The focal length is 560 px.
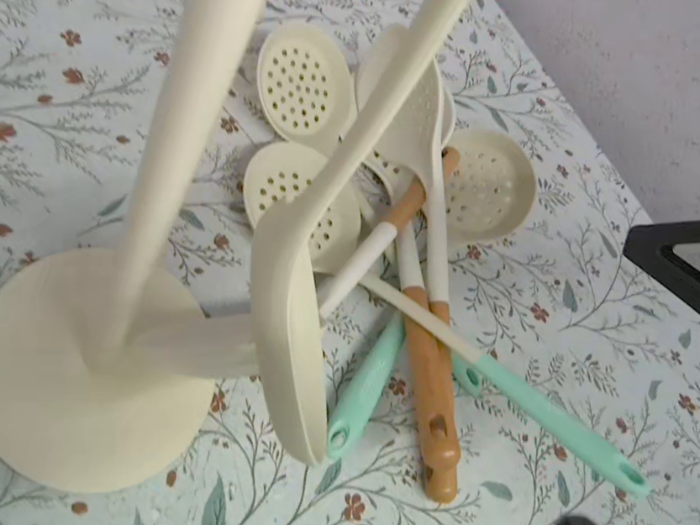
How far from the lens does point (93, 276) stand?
342 mm

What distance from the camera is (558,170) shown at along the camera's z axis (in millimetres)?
646

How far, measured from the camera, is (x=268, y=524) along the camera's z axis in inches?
12.98

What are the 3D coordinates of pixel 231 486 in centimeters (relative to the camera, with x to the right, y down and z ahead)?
(-7.1, 12.1, 32.9)

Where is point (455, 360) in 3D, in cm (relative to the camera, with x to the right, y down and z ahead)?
(7.5, 6.7, 43.4)

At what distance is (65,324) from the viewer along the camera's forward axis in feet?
1.052

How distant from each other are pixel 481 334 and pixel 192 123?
36.2 cm

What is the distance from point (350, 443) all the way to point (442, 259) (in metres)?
0.155

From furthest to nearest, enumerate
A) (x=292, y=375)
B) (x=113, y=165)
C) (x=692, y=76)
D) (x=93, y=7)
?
(x=692, y=76)
(x=93, y=7)
(x=113, y=165)
(x=292, y=375)

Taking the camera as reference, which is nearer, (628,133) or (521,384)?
(521,384)

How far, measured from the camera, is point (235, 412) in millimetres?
350

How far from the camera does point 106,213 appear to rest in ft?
1.212

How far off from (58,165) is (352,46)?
33.2 cm

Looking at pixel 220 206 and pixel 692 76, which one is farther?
pixel 692 76

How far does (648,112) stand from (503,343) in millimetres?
421

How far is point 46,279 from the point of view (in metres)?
0.328

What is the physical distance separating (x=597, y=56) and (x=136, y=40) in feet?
1.953

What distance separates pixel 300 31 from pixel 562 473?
402 millimetres

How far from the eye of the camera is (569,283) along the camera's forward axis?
56.0cm

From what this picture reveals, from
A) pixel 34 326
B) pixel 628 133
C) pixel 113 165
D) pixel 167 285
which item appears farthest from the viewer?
pixel 628 133

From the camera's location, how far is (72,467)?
29.1 cm

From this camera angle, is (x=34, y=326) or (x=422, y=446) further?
(x=422, y=446)

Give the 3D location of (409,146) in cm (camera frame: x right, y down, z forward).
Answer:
(5.0, -9.9, 51.2)
